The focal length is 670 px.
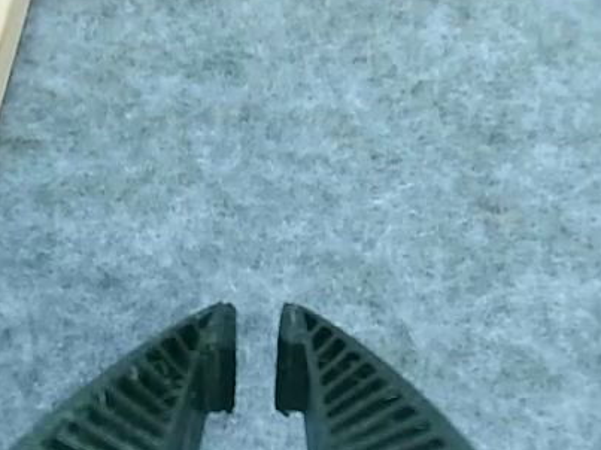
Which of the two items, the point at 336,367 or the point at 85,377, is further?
the point at 85,377

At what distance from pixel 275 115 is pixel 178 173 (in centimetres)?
2.8

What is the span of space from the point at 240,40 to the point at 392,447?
0.372 ft

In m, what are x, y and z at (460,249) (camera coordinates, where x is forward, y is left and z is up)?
(0.157, -0.037, -0.006)

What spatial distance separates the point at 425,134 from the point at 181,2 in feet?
0.238

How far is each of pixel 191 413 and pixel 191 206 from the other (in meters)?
0.067

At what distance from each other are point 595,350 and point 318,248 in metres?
0.064

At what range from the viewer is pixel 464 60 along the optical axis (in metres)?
0.169

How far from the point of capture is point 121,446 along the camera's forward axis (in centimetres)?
8.9

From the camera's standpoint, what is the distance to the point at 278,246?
15.7 centimetres

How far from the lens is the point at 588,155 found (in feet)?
0.531

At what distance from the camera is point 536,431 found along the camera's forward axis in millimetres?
148

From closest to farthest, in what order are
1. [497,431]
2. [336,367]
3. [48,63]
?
[336,367], [497,431], [48,63]

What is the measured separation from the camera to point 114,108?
0.545 feet

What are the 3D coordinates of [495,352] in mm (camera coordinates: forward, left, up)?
(152, -43, -28)

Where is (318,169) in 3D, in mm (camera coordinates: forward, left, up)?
(162, -4, 14)

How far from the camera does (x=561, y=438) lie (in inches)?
5.79

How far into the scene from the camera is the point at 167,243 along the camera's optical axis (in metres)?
0.157

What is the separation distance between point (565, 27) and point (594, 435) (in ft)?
0.320

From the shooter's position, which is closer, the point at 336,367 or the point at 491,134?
the point at 336,367

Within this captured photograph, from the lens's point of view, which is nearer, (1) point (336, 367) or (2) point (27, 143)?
(1) point (336, 367)

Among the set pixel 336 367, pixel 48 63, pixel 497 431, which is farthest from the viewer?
pixel 48 63

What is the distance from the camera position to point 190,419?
10.1 cm
